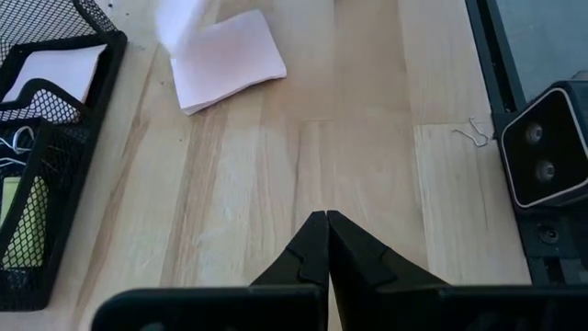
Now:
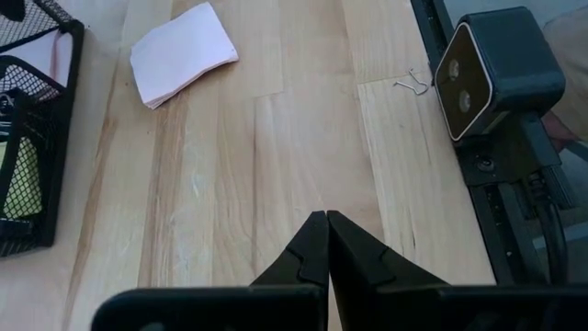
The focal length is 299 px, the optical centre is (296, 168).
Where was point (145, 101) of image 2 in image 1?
[182, 107]
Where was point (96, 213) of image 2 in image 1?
[116, 221]
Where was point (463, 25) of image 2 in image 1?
[558, 91]
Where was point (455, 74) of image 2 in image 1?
[534, 138]
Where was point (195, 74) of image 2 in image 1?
[239, 85]
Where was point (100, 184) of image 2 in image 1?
[123, 189]
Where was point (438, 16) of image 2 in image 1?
[503, 65]
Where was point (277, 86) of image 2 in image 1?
[325, 113]
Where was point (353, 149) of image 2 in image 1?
[404, 195]
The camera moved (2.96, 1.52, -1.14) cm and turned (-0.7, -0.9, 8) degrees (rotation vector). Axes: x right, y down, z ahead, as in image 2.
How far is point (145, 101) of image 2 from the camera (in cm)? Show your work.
In image 1: (182, 107)
Lens distortion: small
Corrected for the turn = (182, 107) rotated by (0.7, 0.9, -8) degrees = (180, 120)
Disparity in x = 180 - 145 = 35 px
Pixels from centre = 180 - 296 = -116 px
Depth = (focal length * move right - pixels from centre * move ahead) / disparity = (299 * 2.96 - (-116) * (-1.14)) / 35 = (885.04 - 132.24) / 35 = 752.8 / 35 = 21.5 cm
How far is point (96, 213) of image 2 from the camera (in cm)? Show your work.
In image 1: (116, 221)
Lens distortion: small
Corrected for the turn = (116, 221) rotated by (0.7, 0.9, -8) degrees = (132, 241)
Disparity in x = 132 - 96 = 36 px
Pixels from centre = 132 - 296 = -164 px
Depth = (focal length * move right - pixels from centre * move ahead) / disparity = (299 * 2.96 - (-164) * (-1.14)) / 36 = (885.04 - 186.96) / 36 = 698.08 / 36 = 19.4 cm
